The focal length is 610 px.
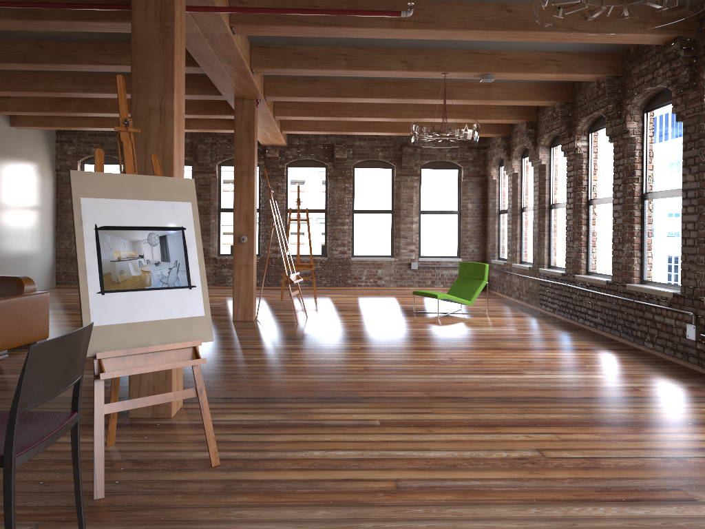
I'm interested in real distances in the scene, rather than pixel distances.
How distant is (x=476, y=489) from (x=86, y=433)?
7.80 ft

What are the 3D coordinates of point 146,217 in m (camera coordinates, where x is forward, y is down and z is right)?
(3.33, -0.10, -1.12)

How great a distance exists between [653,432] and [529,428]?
773 mm

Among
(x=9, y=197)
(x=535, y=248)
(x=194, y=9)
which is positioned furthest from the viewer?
(x=9, y=197)

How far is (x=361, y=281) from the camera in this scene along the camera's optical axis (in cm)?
1338

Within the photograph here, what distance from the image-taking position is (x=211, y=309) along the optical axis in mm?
9685

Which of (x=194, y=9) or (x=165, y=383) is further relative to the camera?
(x=194, y=9)

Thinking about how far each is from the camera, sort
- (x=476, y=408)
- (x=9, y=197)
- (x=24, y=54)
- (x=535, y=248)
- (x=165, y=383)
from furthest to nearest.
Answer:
(x=9, y=197) > (x=535, y=248) > (x=24, y=54) > (x=476, y=408) > (x=165, y=383)

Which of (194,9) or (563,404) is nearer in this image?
(563,404)

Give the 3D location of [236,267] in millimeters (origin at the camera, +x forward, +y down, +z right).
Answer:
(8462, 434, -1610)

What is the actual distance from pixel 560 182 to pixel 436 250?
14.3ft

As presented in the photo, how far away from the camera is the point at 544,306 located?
9.76 metres

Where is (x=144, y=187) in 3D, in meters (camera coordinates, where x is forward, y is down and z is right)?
(3.36, -0.27, -1.14)

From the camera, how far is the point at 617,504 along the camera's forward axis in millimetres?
2853

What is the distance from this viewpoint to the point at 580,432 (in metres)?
3.87

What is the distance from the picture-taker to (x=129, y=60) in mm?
6939

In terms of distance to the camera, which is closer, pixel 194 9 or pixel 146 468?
pixel 146 468

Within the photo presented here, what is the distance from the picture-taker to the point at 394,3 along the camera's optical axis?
18.3 ft

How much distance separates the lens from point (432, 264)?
13.4 m

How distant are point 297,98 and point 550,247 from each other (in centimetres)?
473

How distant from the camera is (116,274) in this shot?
3141mm

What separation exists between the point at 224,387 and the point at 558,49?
5252 millimetres

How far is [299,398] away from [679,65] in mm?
4600
